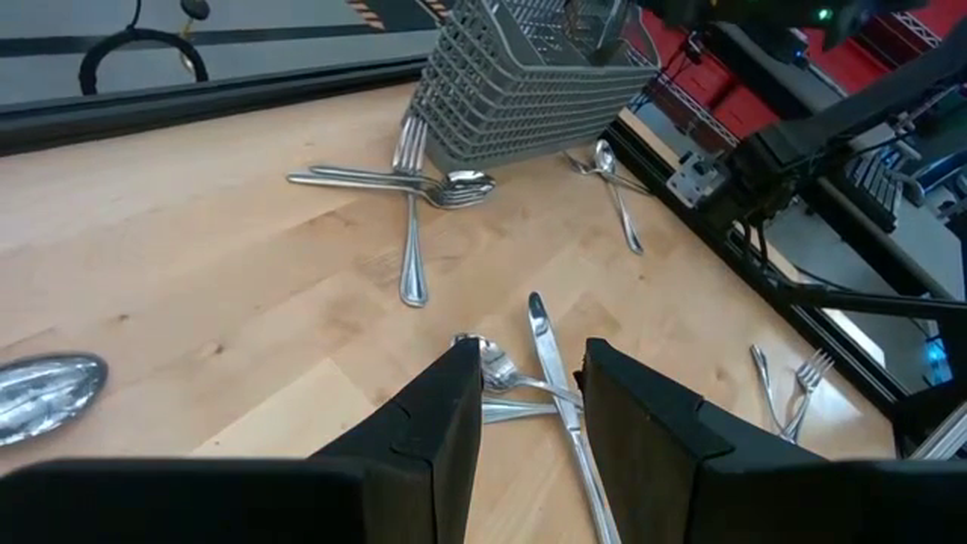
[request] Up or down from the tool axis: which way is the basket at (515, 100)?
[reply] up
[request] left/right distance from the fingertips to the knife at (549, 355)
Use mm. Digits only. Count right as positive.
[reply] 38
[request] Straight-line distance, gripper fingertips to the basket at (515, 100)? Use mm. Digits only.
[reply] 368
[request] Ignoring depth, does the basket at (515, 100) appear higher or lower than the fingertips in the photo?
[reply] higher
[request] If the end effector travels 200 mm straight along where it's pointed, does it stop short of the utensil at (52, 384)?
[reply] nope
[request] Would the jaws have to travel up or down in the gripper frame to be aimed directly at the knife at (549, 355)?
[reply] down
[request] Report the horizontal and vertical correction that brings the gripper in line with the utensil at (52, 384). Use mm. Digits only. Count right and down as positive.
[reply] (-218, 71)
